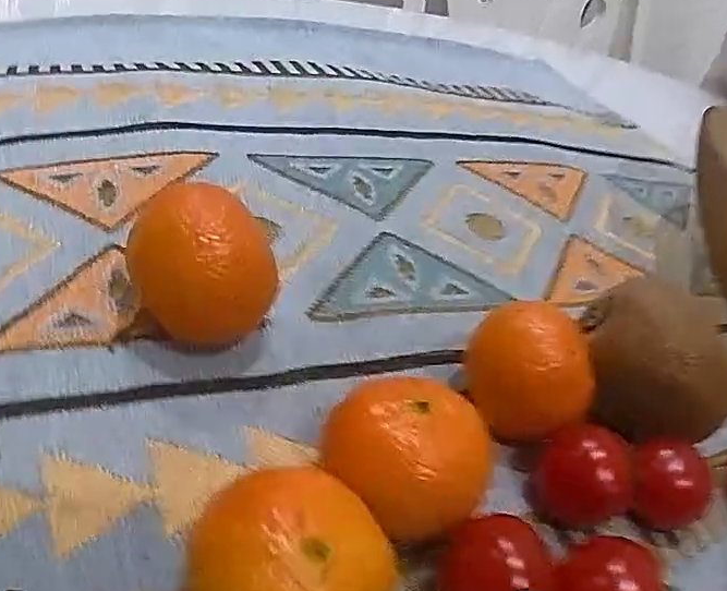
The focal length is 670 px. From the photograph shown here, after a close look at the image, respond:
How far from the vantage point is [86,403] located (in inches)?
6.38

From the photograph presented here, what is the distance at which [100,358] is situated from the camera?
0.175m

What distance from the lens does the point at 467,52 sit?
1.613 ft

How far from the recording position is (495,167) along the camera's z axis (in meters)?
0.320

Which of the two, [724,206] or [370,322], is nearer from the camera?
[370,322]

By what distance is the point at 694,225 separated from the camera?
1.181 ft

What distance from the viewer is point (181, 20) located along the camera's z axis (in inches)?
15.59

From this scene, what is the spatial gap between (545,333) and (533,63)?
0.410m

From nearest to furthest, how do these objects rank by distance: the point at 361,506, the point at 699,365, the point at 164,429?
the point at 361,506
the point at 164,429
the point at 699,365

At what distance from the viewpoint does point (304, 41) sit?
405mm

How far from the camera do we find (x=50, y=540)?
132mm

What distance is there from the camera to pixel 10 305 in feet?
0.585

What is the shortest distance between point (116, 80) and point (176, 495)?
20.9 centimetres

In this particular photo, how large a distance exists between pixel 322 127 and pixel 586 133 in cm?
18.5

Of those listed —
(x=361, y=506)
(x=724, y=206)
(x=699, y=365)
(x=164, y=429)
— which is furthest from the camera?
(x=724, y=206)

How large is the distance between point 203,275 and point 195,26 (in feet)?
0.920

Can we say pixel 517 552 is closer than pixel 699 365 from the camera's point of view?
Yes

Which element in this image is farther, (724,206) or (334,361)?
(724,206)

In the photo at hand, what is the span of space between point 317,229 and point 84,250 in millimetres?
83

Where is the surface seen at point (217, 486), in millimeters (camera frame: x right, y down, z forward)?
(-35, 46, 156)

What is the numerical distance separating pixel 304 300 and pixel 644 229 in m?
0.204

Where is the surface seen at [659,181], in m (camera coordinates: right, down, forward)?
(0.183, -0.076, 0.386)

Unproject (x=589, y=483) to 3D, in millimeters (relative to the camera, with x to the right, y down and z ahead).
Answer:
(62, 48, 169)
